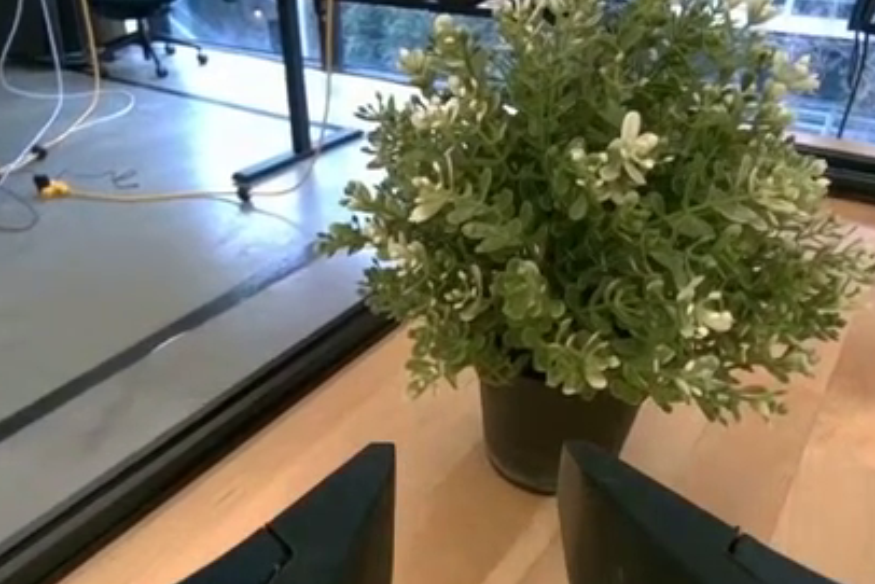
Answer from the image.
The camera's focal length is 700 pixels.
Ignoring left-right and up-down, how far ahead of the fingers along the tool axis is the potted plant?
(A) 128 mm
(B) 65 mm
(A) 128 mm
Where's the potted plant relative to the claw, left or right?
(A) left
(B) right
(B) right
